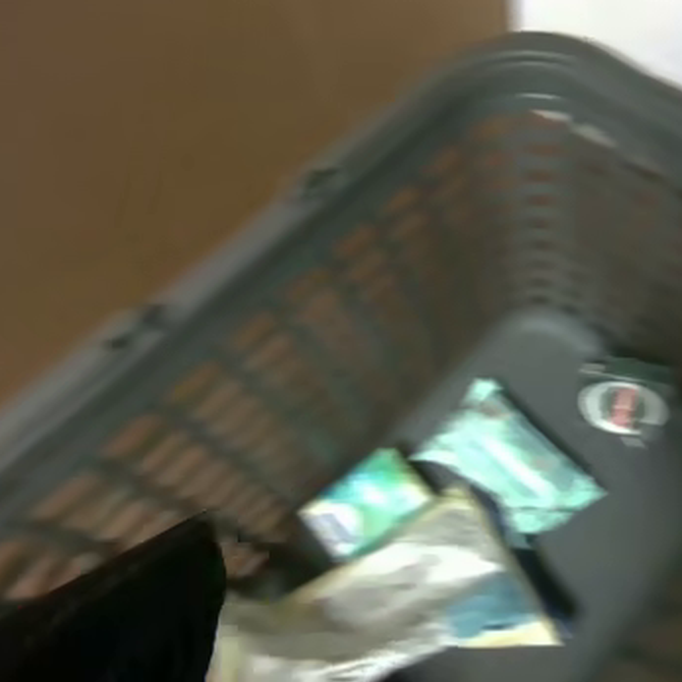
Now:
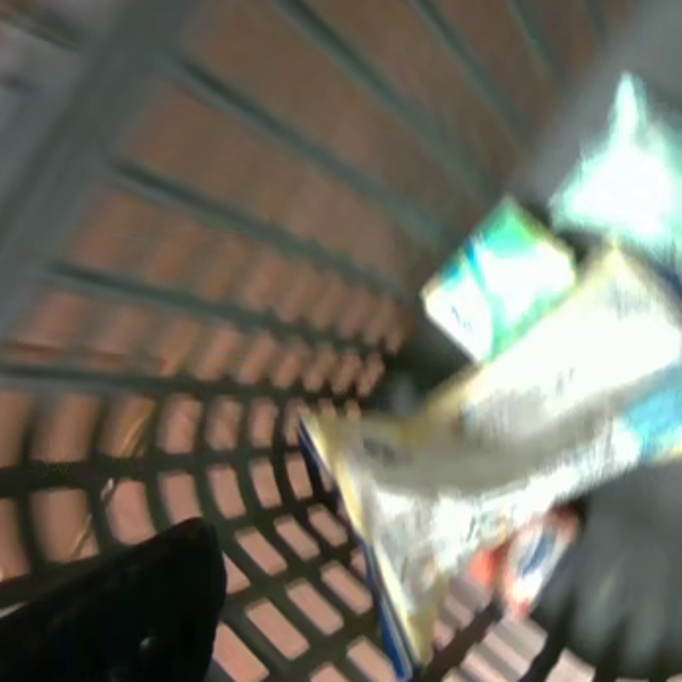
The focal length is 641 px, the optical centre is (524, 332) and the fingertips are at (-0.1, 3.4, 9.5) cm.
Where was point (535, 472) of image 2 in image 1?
[374, 648]
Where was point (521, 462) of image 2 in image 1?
[365, 640]
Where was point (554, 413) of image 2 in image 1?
[395, 606]
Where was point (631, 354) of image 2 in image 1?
[458, 569]
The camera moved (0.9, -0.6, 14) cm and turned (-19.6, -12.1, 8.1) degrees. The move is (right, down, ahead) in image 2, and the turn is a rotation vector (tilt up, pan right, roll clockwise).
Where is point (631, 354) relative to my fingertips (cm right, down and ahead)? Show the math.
Same point in image 1: (458, 569)
Lens distortion: small, but there's too little parallax to triangulate reliably
Depth ≈ 30.9 cm
Right of the camera = (x - centre x) * depth / focal length = (631 - 524) * 30.9 / 641 = 5.2 cm
Down from the camera = (y - centre y) * depth / focal length = (354 - 332) * 30.9 / 641 = 1.1 cm
Offset = (right, down, depth) - fingertips = (5.2, 1.1, 30.9) - (-0.1, 3.4, 9.5) = (5.3, -2.3, 21.4) cm
Would the fingertips close on that exact spot? no
